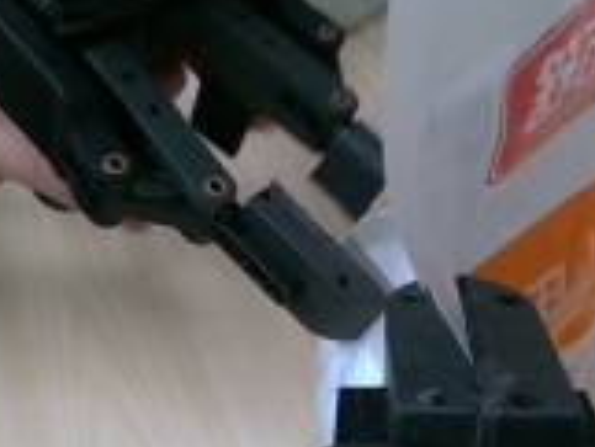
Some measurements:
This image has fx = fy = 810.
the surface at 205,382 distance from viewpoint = 0.273 m.
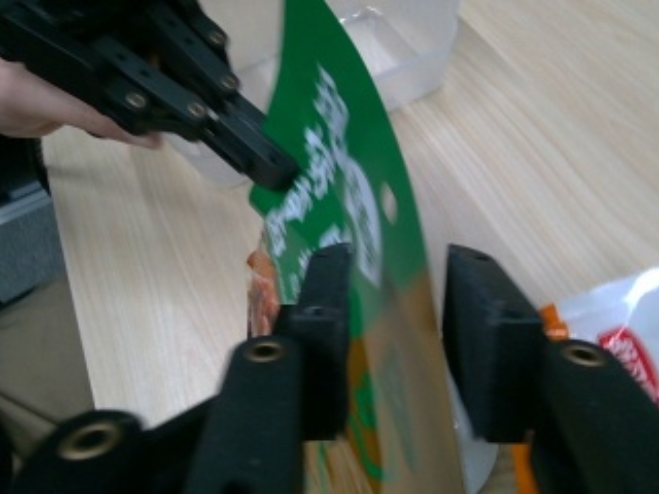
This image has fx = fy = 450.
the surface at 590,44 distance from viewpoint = 0.369 m.
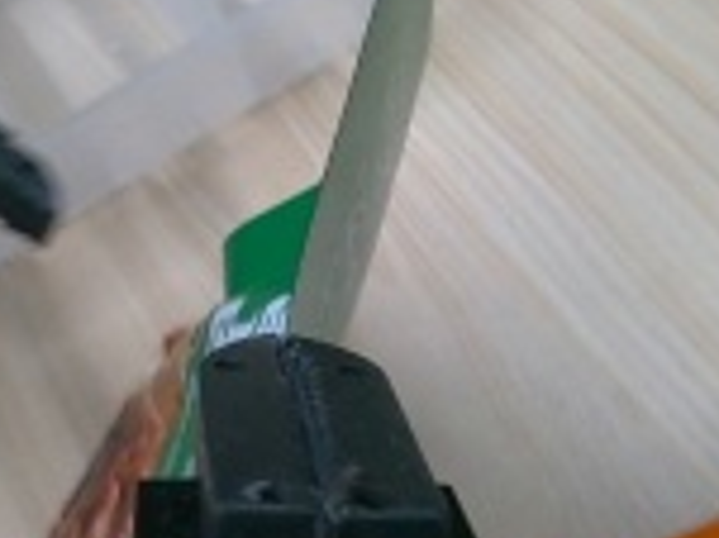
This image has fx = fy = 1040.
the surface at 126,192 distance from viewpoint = 0.360 m.
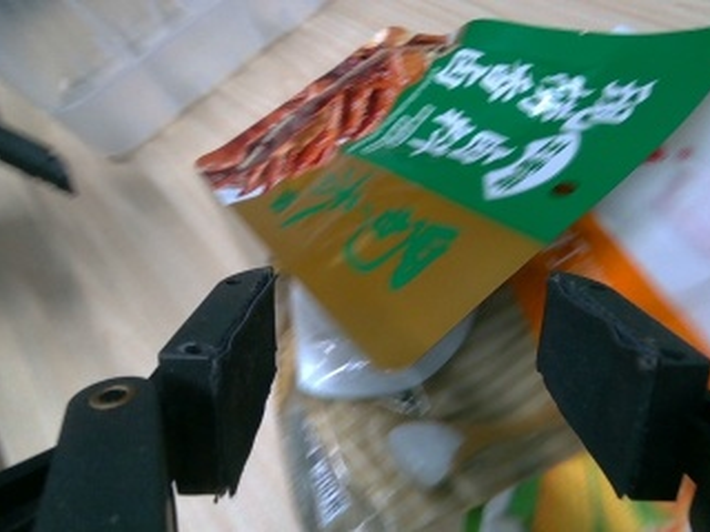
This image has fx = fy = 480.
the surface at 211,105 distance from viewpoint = 0.332 m.
